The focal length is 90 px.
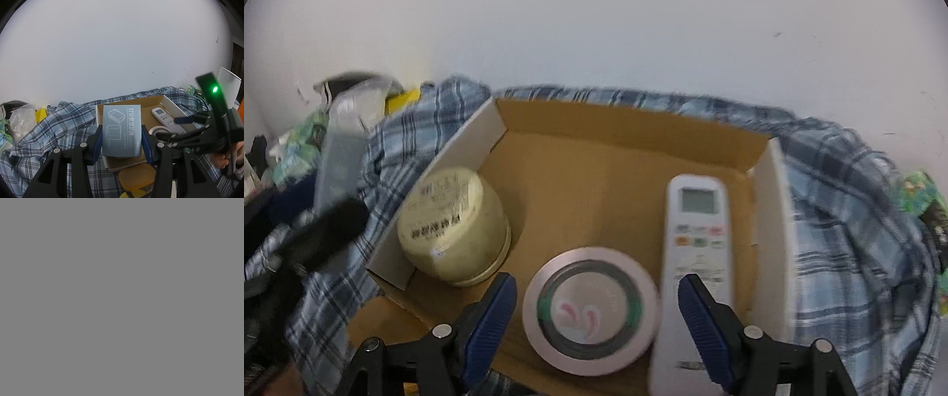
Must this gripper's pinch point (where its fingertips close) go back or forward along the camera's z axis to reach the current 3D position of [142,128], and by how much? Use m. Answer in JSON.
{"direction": "back", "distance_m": 0.027}

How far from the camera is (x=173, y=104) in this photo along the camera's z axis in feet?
0.900

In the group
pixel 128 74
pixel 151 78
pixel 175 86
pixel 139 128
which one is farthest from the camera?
pixel 175 86

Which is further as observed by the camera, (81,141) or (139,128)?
(81,141)

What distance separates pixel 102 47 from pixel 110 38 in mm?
42

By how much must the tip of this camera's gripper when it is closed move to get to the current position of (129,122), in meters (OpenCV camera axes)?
(0.008, -0.013, -0.028)

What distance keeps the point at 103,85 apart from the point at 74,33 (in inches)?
8.45

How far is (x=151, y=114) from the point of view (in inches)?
11.53

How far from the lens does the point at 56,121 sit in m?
0.206

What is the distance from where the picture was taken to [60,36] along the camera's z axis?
0.605ft

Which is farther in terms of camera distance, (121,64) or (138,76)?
(138,76)

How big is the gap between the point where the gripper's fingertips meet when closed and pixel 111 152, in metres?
0.045

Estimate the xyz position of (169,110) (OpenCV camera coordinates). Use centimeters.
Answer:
(16.4, 2.4, 29.5)

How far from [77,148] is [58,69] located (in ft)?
0.937

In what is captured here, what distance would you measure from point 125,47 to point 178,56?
299 mm

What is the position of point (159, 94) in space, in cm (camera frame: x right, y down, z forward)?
(15.4, -3.4, 36.1)

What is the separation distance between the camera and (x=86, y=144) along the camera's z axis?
0.246ft

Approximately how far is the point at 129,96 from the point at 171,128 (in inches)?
8.51

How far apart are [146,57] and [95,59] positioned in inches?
7.79

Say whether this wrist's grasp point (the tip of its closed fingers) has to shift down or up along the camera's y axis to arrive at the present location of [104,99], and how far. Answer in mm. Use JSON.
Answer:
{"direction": "up", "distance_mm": 48}

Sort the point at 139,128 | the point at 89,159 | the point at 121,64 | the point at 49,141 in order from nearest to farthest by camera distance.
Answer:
the point at 89,159 < the point at 139,128 < the point at 49,141 < the point at 121,64

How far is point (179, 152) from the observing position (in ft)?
0.212

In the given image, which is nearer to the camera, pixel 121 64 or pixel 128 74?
pixel 121 64

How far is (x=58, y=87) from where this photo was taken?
0.900 feet

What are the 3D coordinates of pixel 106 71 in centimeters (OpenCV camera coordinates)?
(-5.4, -10.8, 31.3)

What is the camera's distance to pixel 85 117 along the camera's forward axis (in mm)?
264

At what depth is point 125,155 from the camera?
3.54 inches
